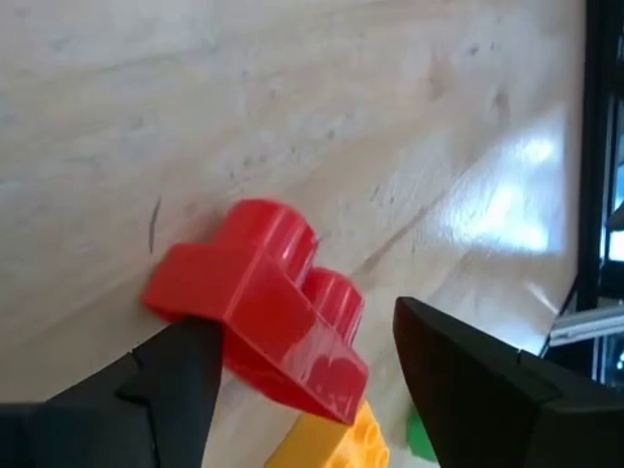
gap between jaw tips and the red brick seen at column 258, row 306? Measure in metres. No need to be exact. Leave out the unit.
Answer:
0.02
